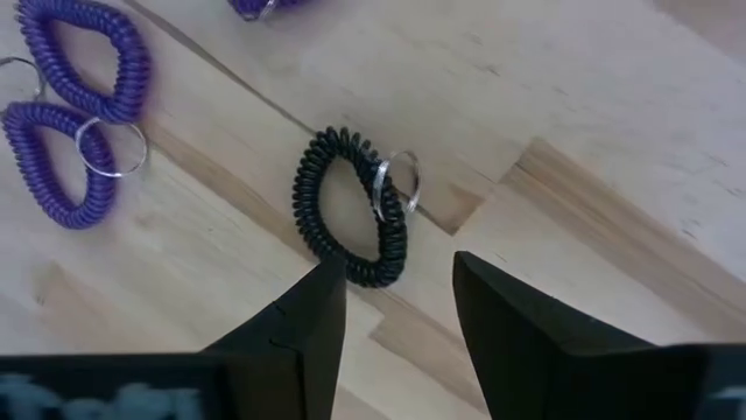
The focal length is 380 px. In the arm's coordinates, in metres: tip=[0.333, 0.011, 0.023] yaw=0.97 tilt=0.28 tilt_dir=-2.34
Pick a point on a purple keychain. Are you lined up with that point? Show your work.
Purple keychain: pixel (58, 204)
Where the gripper would land: (424, 232)
Gap right in the image ≈ -0.161 m
Gap up in the image ≈ 0.001 m
Image right, in the arm's axes = (cos(yaw), sin(yaw)) = (cos(0.97), sin(0.97)) = (0.565, 0.825)
Image up, in the arm's axes = (-sin(yaw), cos(yaw)) = (-0.825, 0.565)
Move = gap right · image right + gap up · image up = -0.161 · (0.565, 0.825) + 0.001 · (-0.825, 0.565) = (-0.092, -0.132) m
New position = tip + move = (0.333, 0.011) + (-0.092, -0.132) = (0.241, -0.121) m
Distance to move = √((-0.092)² + (-0.132)²) = 0.161 m
Lined up (within 0.02 m)? 0.161 ≥ 0.02, so no
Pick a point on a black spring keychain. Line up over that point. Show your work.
Black spring keychain: pixel (335, 145)
Where the gripper would land: (424, 232)
Gap right in the image ≈ -0.030 m
Gap up in the image ≈ 0.032 m
Image right, in the arm's axes = (cos(yaw), sin(yaw)) = (cos(0.97), sin(0.97)) = (0.565, 0.825)
Image up, in the arm's axes = (-sin(yaw), cos(yaw)) = (-0.825, 0.565)
Move = gap right · image right + gap up · image up = -0.030 · (0.565, 0.825) + 0.032 · (-0.825, 0.565) = (-0.043, -0.007) m
New position = tip + move = (0.333, 0.011) + (-0.043, -0.007) = (0.290, 0.004) m
Distance to move = √((-0.043)² + (-0.007)²) = 0.044 m
Lined up before the move (within 0.02 m)? 0.044 ≥ 0.02, so no
